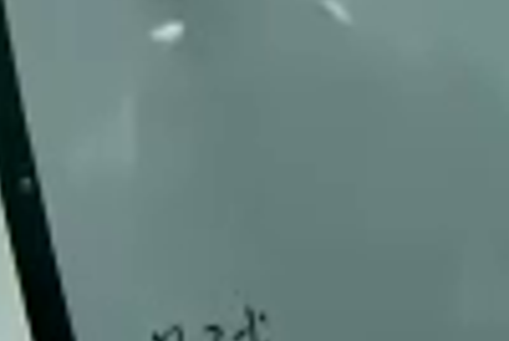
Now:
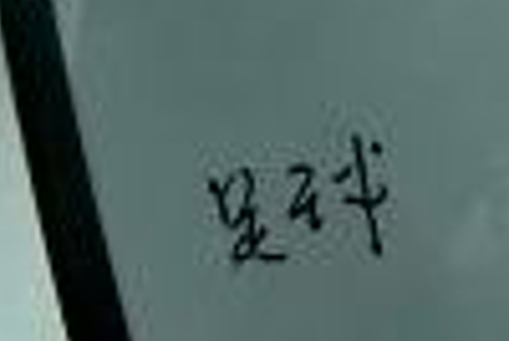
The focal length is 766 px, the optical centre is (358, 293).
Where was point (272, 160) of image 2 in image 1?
[194, 319]
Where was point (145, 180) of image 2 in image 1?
[109, 330]
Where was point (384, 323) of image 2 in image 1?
out of view
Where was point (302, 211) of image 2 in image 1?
out of view
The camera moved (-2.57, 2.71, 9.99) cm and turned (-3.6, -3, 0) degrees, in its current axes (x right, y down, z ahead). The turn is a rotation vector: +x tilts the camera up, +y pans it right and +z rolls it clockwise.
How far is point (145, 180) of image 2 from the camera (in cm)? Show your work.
In image 1: (109, 330)
Lens distortion: too large to triangulate
Depth ≈ 20.5 cm
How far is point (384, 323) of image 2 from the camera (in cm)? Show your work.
In image 1: out of view, so can't triangulate
Depth ≈ 18.8 cm
